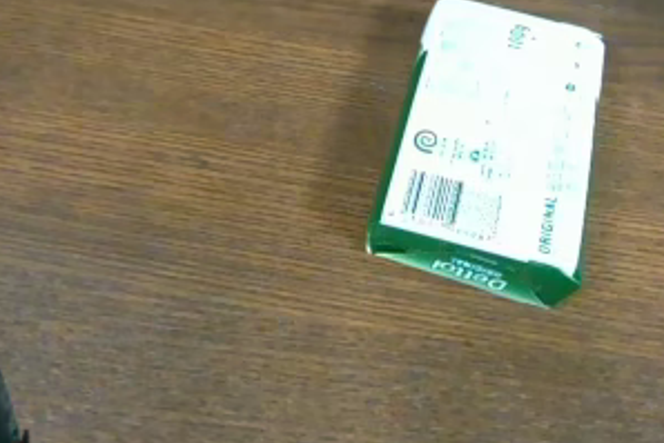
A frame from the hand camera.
Question: Does the packet at (491, 148) stretch wider than 10 centimetres? Yes or no?
Answer: no

